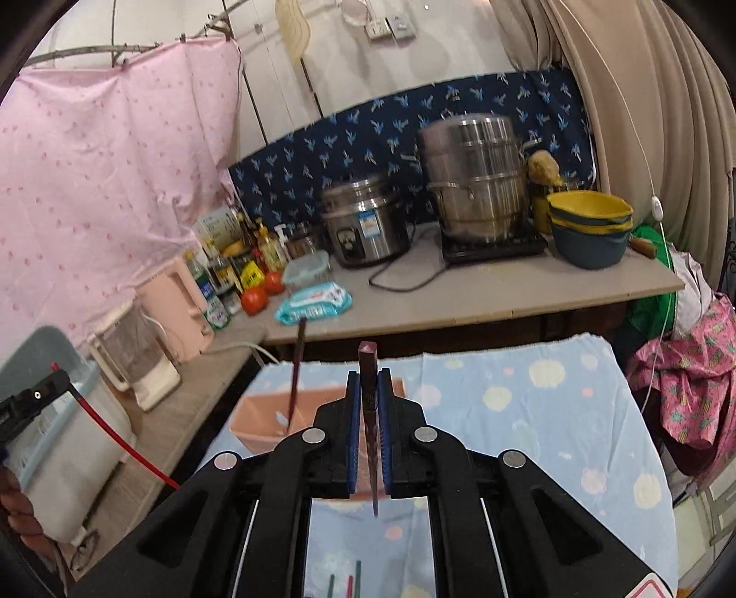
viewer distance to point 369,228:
786 millimeters
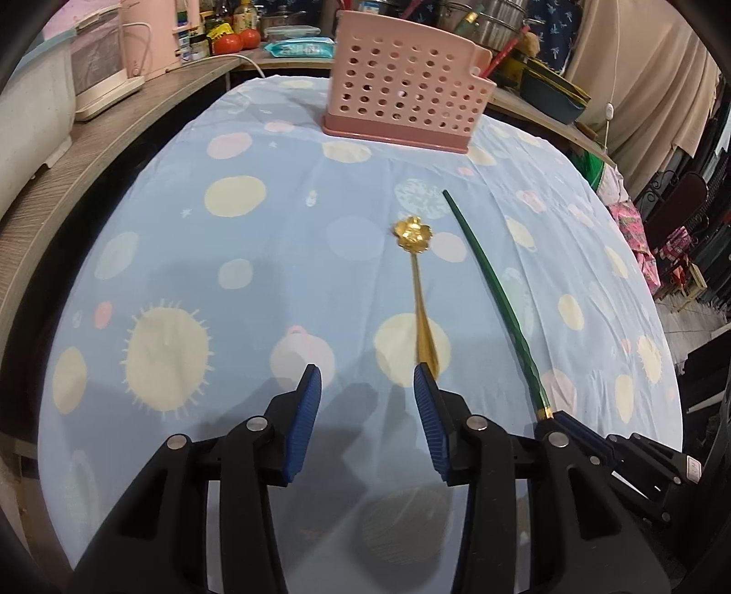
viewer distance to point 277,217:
193 millimeters
